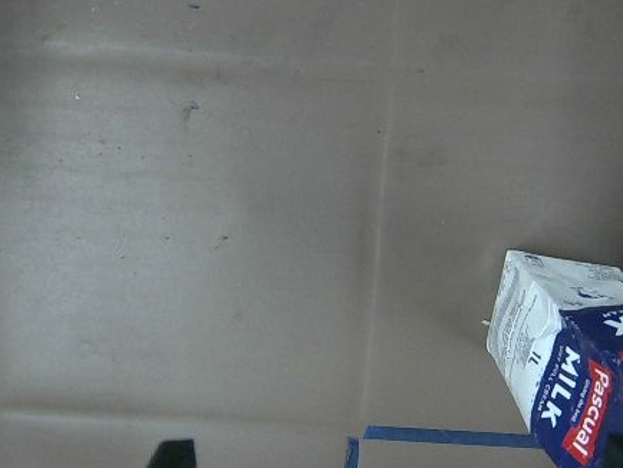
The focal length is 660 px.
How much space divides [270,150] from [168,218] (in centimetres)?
7.9

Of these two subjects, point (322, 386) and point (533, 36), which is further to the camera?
point (322, 386)

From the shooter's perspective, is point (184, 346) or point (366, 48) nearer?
point (366, 48)

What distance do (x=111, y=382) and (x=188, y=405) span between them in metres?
0.053

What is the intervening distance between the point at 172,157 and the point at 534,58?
0.231m

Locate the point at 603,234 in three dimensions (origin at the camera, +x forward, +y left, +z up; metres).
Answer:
(0.416, -0.188, -0.001)

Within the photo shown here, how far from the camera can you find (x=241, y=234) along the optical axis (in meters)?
0.427

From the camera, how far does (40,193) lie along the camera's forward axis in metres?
0.426

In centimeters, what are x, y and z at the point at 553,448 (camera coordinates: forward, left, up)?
(31.1, -11.4, -10.1)

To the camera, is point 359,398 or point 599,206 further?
point 359,398

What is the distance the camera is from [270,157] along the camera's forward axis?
41.4 centimetres

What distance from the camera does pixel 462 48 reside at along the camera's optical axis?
393 millimetres

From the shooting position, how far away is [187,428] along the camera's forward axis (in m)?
0.460

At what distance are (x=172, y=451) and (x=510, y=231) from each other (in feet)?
1.056

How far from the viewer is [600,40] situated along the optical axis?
38.9 cm

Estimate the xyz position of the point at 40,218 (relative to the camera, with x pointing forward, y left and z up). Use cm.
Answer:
(43.0, 17.1, 1.0)

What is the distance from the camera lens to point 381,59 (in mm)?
397

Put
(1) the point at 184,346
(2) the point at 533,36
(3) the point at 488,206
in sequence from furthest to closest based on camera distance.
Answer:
(1) the point at 184,346 → (3) the point at 488,206 → (2) the point at 533,36

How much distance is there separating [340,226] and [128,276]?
14.1 centimetres

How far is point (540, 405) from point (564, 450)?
0.028 metres

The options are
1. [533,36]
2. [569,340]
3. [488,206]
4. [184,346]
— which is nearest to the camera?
[569,340]

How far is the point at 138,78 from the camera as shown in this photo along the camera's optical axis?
407 millimetres

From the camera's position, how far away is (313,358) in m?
0.444
